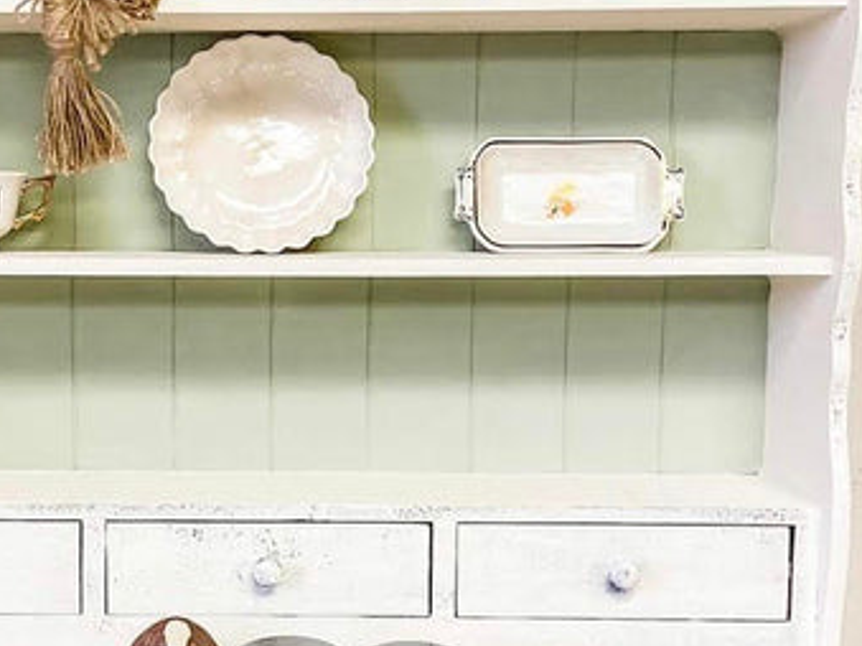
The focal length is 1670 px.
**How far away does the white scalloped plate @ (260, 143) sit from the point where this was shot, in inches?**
61.8 inches

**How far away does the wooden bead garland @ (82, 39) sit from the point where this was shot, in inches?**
56.3 inches

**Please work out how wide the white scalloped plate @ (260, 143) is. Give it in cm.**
20.4 centimeters

